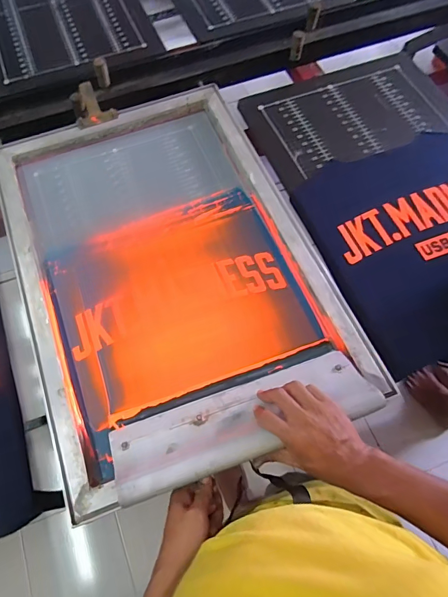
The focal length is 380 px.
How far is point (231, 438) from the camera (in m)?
0.483
